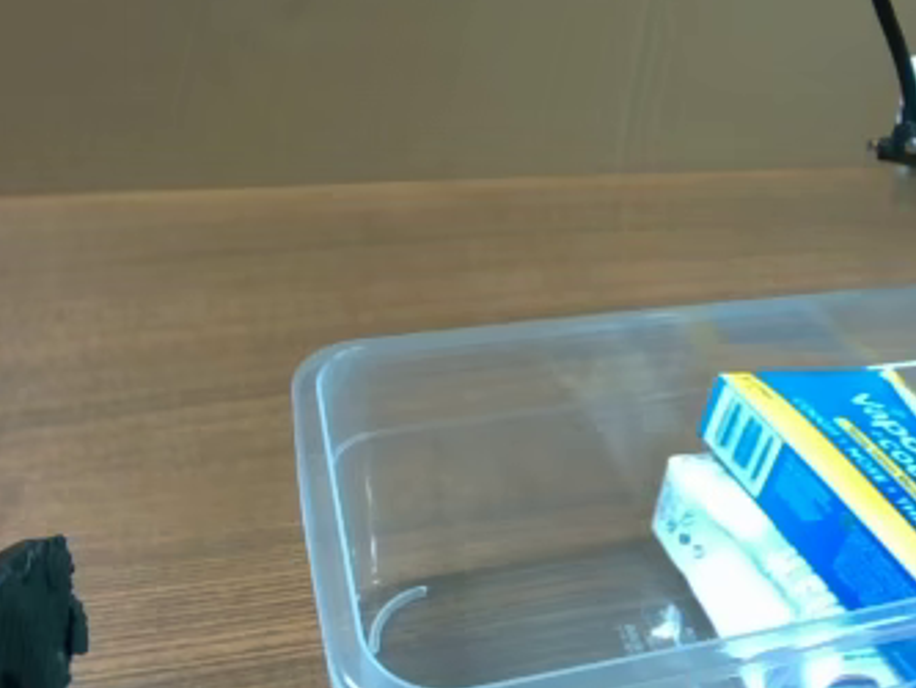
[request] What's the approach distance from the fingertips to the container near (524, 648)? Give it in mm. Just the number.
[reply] 140
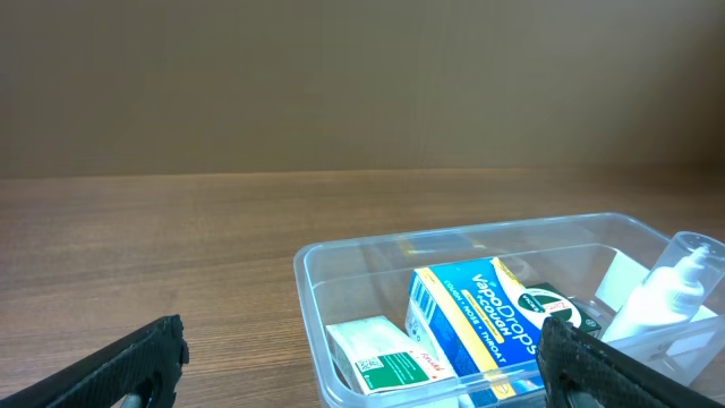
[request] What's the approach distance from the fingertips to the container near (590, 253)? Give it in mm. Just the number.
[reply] 227
